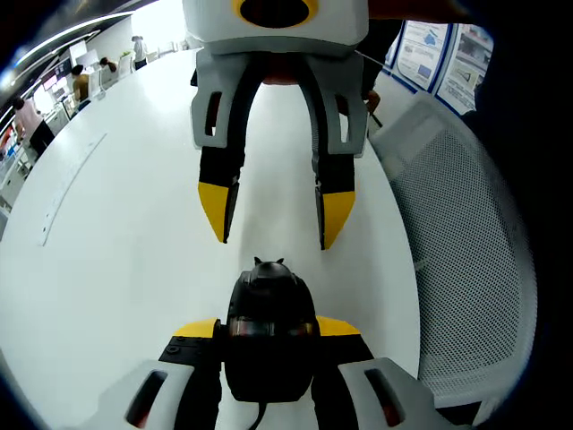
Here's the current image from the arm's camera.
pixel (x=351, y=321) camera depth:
15.0 centimeters
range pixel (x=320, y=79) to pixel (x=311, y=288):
16.1 centimeters
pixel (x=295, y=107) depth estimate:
32.6 centimeters
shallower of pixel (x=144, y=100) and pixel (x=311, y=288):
pixel (x=311, y=288)
